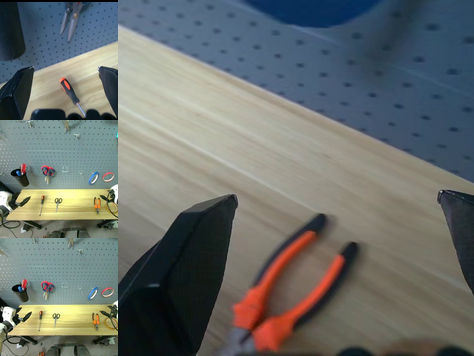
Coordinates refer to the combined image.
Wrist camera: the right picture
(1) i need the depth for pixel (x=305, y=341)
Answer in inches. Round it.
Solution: The depth is 9 in.
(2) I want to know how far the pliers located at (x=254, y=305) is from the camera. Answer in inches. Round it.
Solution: Estimated at 9 in.
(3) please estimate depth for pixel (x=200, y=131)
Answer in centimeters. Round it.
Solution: It's 32 cm away.
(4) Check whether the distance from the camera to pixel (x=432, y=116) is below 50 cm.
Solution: Yes.
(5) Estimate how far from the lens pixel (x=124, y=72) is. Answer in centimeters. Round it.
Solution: 37 cm or so.
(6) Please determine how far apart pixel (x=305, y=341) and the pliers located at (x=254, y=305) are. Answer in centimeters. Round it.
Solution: My estimate is 5 cm.
